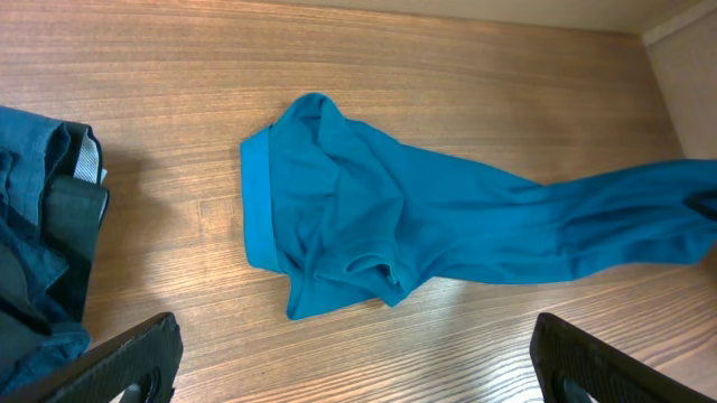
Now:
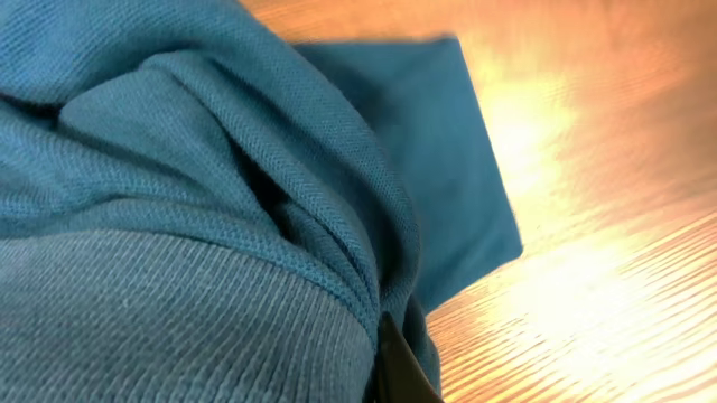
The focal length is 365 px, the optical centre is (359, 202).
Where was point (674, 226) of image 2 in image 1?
[547, 303]
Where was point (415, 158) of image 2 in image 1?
[418, 235]
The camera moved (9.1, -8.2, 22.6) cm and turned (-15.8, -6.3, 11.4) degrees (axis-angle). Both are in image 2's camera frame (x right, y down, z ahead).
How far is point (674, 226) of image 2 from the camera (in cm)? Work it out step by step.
In image 1: (547, 303)
Lens distortion: small
Without the rotation = (547, 303) rotated by (15.8, 6.3, -11.4) degrees = (603, 159)
Disparity in x = 603 - 674 = -71 px
Pixels from centre = 603 - 359 = 244 px
Depth = (focal length × move right - pixels from centre × move ahead) / disparity = (365 × 9.1 - 244 × 22.6) / (-71) = (3321.5 - 5514.4) / (-71) = -2192.9 / (-71) = 30.9 cm
